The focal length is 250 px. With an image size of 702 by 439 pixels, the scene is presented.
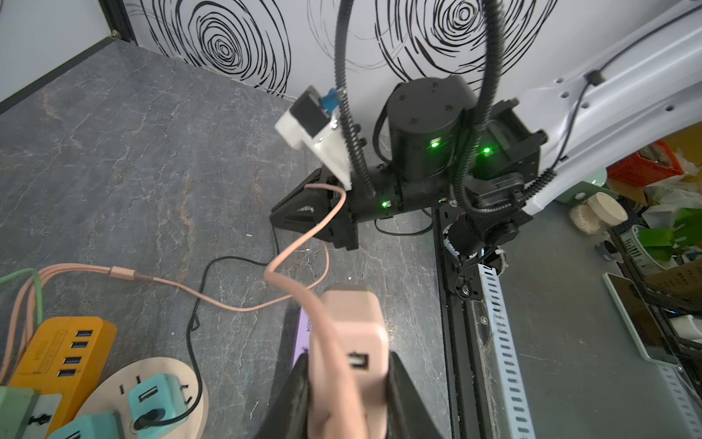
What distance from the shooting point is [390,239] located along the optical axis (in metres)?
0.441

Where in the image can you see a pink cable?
[296, 243]

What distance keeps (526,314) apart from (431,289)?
0.614ft

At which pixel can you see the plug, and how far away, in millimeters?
(353, 334), 76 millimeters

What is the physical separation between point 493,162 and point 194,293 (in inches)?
14.39

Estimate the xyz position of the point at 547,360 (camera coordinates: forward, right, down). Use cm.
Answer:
(40.4, 33.0, 21.1)

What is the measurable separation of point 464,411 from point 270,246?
13.46 inches

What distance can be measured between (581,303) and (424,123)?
56.4 cm

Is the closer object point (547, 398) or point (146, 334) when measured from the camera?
point (146, 334)

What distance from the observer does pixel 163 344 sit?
0.275 meters

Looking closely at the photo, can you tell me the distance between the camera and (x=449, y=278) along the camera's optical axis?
419 millimetres

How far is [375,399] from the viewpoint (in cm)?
7.8

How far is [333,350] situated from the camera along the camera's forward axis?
2.89 inches

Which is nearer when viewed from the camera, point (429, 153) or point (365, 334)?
point (365, 334)

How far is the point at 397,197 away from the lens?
0.832 ft

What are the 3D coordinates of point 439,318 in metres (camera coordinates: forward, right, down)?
(0.389, 0.144, 0.141)

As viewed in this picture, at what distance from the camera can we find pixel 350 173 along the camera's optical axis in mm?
250

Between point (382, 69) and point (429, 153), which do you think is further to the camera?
point (382, 69)

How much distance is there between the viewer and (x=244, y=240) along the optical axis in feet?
1.187
